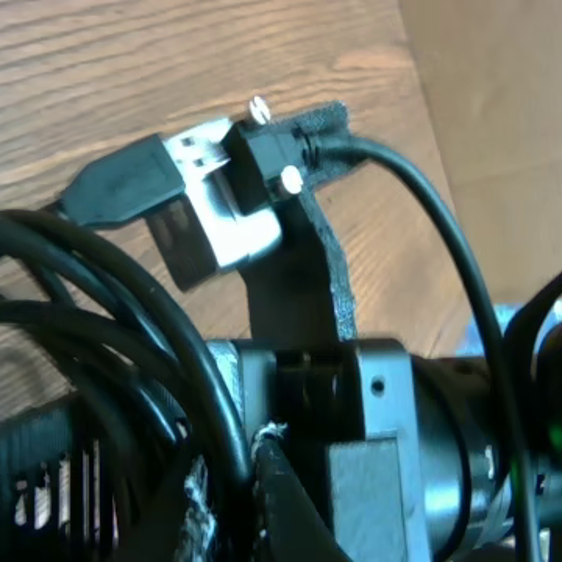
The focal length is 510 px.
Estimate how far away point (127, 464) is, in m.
0.105
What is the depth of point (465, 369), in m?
0.148
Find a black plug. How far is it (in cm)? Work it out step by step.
Position in the image: (131, 181)
Opposite edges: (103, 157), (134, 219)
Apparent size = √((134 − 103)² + (219 − 157)²) = 69 px
Physical size ≈ 1.8 cm
Distance = focal length × physical size / apparent size = 510 × 1.8 / 69 = 13.3 cm
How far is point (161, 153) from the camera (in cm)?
13.1
